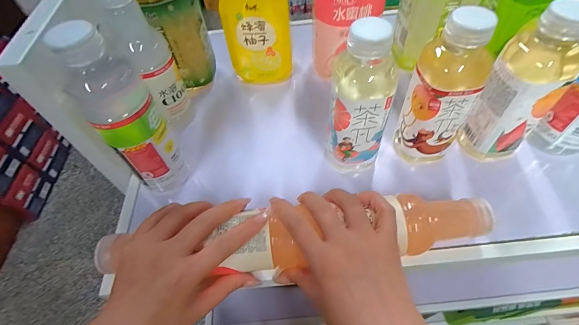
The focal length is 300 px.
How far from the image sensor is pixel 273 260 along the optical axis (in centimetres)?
30.2

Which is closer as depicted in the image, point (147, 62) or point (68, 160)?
point (147, 62)

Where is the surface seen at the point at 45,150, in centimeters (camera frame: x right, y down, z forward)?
(-127.9, -6.4, 159.8)

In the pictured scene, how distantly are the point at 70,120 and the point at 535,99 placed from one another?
495mm

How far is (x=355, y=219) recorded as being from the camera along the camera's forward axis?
0.28m

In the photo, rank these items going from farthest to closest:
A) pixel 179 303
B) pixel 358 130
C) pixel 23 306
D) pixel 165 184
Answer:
pixel 23 306 → pixel 165 184 → pixel 358 130 → pixel 179 303

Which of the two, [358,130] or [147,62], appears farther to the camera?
[147,62]

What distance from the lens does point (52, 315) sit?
140.9cm

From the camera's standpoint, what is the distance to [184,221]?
28.9 cm

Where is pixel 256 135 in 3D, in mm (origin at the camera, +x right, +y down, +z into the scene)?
(-48, -40, 452)

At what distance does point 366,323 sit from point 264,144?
0.27m

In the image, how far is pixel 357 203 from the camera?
289 millimetres

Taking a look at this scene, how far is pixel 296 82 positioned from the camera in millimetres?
515

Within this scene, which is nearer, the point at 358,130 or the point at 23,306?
the point at 358,130

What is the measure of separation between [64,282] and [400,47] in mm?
1765

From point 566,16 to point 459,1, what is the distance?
0.16 m

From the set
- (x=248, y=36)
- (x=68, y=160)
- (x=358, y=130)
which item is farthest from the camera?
(x=68, y=160)

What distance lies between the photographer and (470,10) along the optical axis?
27.5 centimetres

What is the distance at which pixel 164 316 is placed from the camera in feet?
0.85

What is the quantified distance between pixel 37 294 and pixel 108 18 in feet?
5.44

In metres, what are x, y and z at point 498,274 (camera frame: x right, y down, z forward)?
(0.586, 0.312, 0.852)

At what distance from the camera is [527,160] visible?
16.21 inches

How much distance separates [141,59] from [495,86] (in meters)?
0.42
